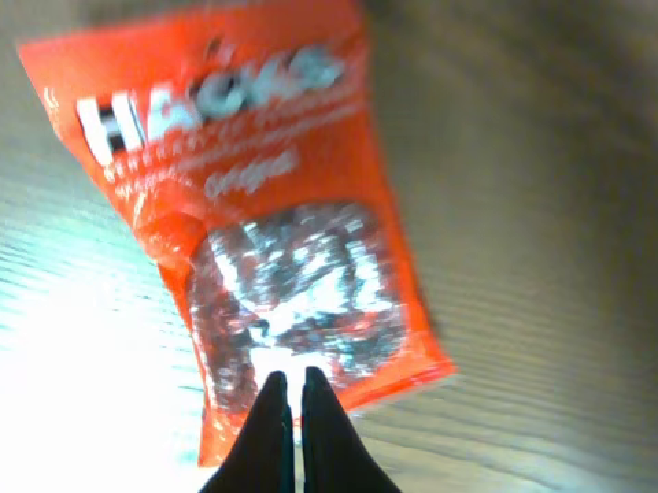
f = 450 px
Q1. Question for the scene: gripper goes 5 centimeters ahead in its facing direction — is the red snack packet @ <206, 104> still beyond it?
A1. Yes.

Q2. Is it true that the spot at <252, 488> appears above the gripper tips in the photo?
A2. No.

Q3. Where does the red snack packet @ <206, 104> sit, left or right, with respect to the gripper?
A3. left

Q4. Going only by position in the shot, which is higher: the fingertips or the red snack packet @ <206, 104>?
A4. The red snack packet @ <206, 104>.

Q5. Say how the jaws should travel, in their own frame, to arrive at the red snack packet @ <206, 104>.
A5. Left 2.6 centimeters, then up 5.3 centimeters, then forward 7.4 centimeters.

